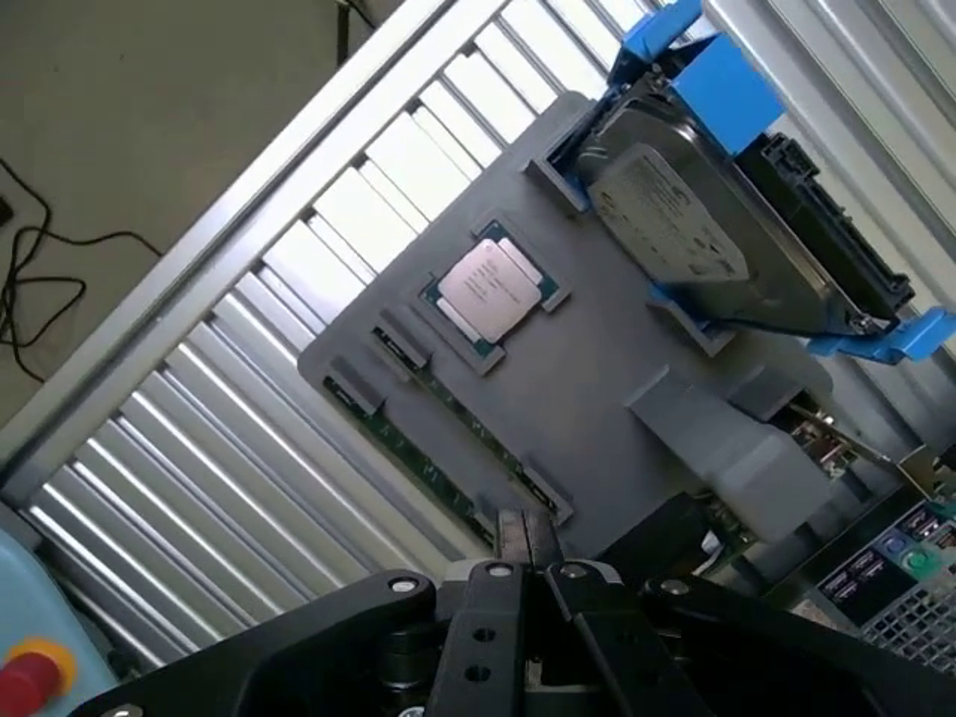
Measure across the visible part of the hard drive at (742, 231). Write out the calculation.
True size ≈ 10.0 cm
Endpoints: (621, 100), (837, 334)
Size in the image = √((837 - 621)² + (334 - 100)²) = 318 px
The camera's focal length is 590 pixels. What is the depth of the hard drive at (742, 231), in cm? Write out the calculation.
Distance from the camera = focal length · true size / size in the image = 590 · 10.0 / 318 = 18.6 cm
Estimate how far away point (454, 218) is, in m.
0.305
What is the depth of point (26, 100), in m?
1.122
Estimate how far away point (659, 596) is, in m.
0.101
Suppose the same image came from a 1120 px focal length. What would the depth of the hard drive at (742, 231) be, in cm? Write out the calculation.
Distance from the camera = focal length · true size / size in the image = 1120 · 10.0 / 318 = 35.2 cm
